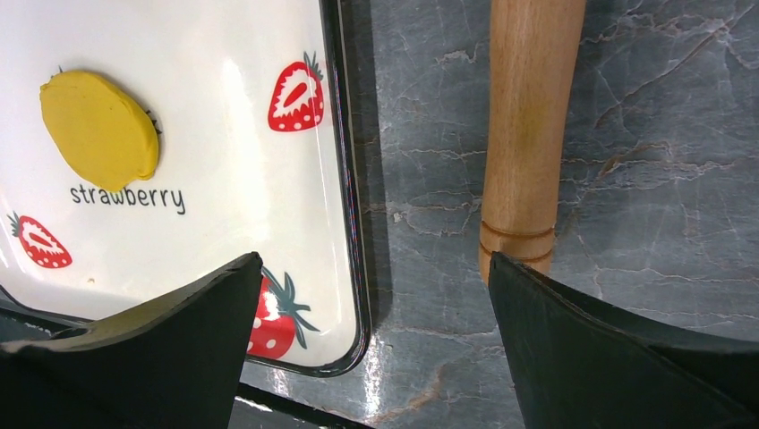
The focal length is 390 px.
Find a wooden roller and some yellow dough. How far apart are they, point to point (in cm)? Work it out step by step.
Wooden roller: at (536, 26), depth ≈ 11.6 cm
Yellow dough: at (98, 124), depth ≈ 23.2 cm
Offset across the image ≈ 21.7 cm
Depth offset = 23.2 - 11.6 = 11.6 cm
Total distance = √(offset across the image² + depth offset²) = √(21.7² + 11.6²) = 24.6 cm
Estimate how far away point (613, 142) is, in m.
0.148
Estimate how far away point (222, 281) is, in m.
0.111
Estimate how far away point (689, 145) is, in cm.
14.0
